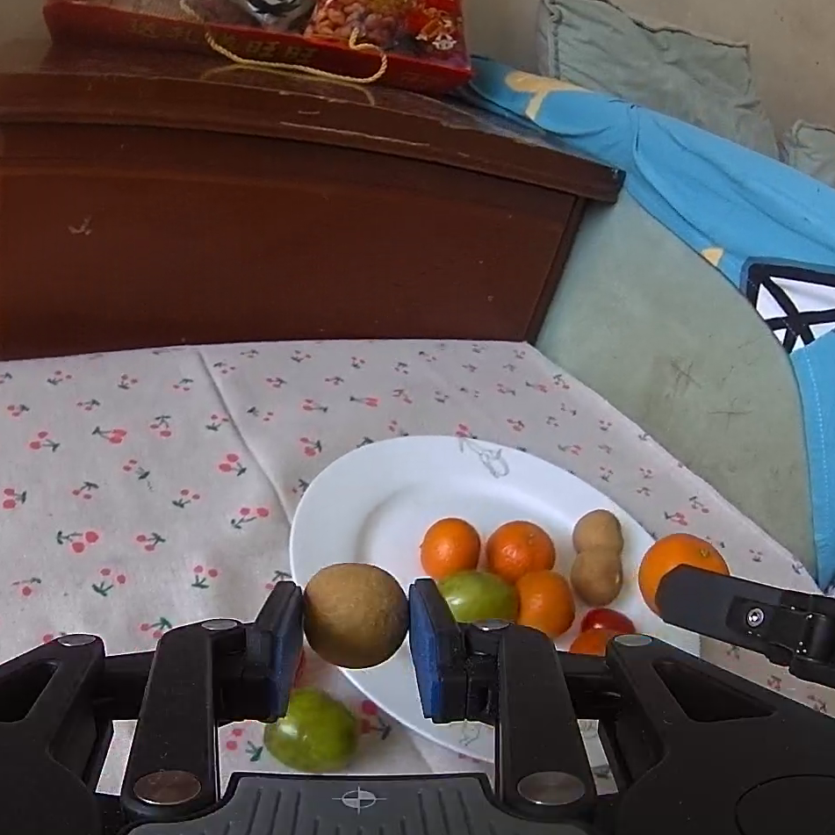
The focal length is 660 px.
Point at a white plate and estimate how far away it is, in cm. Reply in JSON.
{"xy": [361, 500], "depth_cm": 31.7}
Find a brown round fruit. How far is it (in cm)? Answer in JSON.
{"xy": [356, 615], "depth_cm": 13.7}
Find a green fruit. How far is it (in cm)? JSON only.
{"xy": [313, 730], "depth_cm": 19.7}
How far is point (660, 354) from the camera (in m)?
0.452
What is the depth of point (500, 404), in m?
0.448
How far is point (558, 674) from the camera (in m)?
0.083
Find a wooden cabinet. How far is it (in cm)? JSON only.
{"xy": [273, 227], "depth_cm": 40.7}
